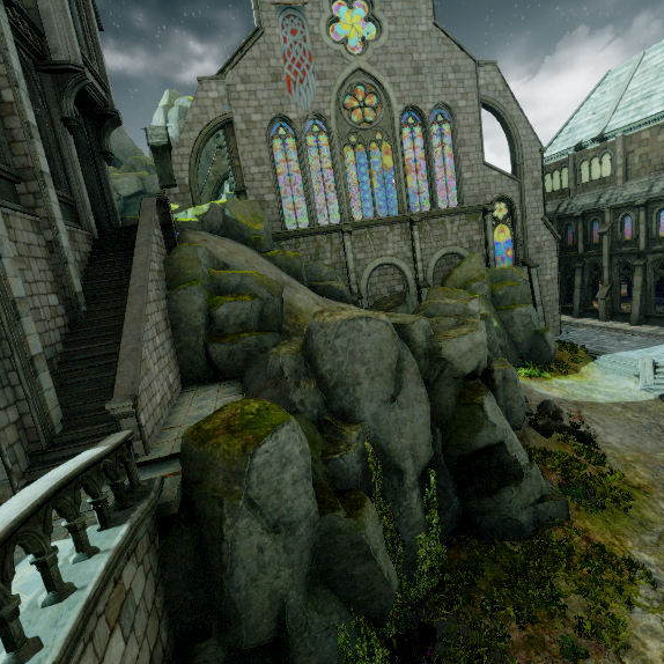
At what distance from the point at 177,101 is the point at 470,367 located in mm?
45682

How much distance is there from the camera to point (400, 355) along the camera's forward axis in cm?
1067

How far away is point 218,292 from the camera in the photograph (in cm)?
1468

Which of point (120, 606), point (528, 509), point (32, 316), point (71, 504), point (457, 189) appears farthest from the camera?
point (457, 189)

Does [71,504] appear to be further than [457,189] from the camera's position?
No

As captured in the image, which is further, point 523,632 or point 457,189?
point 457,189

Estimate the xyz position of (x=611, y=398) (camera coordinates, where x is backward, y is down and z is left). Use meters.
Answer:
(-19.75, 3.52, -14.73)

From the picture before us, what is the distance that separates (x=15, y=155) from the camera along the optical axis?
32.6ft

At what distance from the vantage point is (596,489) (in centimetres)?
1329

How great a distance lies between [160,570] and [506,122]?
104 ft

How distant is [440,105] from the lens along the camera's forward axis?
25248mm

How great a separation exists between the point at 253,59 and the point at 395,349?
70.1 ft

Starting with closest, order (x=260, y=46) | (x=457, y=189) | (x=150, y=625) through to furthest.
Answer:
(x=150, y=625) < (x=260, y=46) < (x=457, y=189)

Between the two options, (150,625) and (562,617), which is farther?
(562,617)

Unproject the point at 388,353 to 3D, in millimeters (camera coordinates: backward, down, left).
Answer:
(-10405, 604, -1560)

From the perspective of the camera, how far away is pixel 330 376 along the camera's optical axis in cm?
1006

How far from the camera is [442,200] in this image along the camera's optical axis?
30819 millimetres

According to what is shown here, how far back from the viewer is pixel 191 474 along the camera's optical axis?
289 inches

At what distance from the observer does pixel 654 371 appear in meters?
20.7

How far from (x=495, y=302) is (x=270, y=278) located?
15817 mm

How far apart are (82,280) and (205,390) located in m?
5.50

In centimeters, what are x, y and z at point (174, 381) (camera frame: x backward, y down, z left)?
(-1213, 162, 522)

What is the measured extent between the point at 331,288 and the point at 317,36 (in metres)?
15.8
